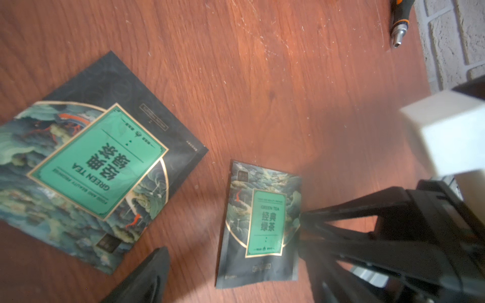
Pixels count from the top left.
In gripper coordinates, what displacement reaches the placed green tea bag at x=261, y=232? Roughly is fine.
right: 2 centimetres, down: 3 centimetres, forward: 4 centimetres
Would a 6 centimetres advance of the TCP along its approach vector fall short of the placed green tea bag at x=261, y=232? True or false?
false
